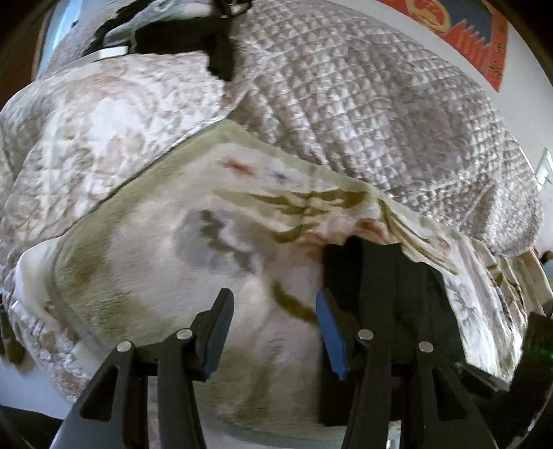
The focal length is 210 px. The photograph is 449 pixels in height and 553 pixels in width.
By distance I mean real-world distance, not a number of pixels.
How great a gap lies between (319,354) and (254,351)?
0.055 m

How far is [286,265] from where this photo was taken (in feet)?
0.735

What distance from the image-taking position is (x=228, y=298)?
11.2 centimetres

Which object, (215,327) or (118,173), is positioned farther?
(118,173)

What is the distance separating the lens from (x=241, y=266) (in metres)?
0.192

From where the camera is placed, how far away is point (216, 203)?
0.243 meters

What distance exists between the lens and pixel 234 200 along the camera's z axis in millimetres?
260

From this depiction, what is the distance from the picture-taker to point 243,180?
302 millimetres

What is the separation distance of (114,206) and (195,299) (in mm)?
137

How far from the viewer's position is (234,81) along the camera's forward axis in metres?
0.388

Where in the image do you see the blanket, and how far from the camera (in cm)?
[145, 249], 16.6 cm

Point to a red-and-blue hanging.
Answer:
(466,31)

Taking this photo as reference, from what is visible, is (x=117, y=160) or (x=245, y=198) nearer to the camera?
(x=117, y=160)

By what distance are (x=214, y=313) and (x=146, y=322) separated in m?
0.078

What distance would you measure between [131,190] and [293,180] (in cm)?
26.3

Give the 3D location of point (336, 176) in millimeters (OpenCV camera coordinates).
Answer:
(143, -135, 449)

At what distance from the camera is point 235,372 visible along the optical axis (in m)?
0.124

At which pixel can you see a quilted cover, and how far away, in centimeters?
[345, 121], 42.8 centimeters

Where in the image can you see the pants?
(386, 286)

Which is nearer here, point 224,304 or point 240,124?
point 224,304

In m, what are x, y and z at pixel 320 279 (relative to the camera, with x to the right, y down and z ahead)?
(0.052, 0.047, 0.223)
